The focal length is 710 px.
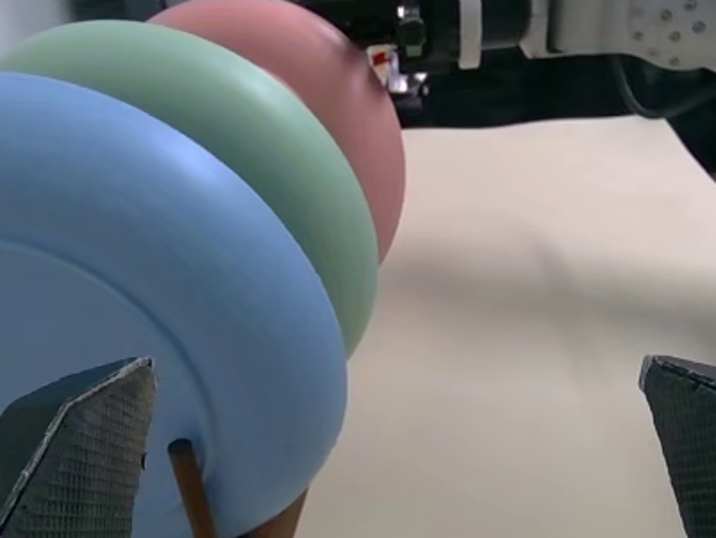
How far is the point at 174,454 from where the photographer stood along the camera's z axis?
0.678 ft

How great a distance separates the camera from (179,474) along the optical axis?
0.685 feet

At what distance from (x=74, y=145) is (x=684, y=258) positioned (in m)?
0.411

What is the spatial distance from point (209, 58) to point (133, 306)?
0.320ft

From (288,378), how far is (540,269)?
0.306 metres

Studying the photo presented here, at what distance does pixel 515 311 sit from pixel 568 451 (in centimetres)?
12.2

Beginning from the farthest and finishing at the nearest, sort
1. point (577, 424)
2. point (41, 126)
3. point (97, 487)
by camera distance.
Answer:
point (577, 424)
point (41, 126)
point (97, 487)

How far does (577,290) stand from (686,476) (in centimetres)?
36.7

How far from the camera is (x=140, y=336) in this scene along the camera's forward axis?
0.625 ft

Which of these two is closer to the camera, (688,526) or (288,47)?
(688,526)

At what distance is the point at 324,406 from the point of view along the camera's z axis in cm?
21.2

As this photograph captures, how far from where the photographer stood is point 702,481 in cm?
8.5

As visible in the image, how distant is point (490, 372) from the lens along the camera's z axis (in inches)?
14.82

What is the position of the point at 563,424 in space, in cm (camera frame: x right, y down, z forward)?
(9.8, 7.5, 33.6)

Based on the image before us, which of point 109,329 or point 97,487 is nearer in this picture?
point 97,487

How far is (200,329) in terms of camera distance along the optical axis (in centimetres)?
18.7

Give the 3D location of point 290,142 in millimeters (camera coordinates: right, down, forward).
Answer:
(-23, -42, 239)

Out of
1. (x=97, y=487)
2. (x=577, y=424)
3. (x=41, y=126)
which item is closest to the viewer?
(x=97, y=487)

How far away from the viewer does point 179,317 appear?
185 mm

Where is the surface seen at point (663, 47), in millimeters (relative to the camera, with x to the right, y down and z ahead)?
(153, -111, 364)

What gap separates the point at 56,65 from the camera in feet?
0.777

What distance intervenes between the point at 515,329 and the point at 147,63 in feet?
0.854

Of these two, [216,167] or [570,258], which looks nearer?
[216,167]
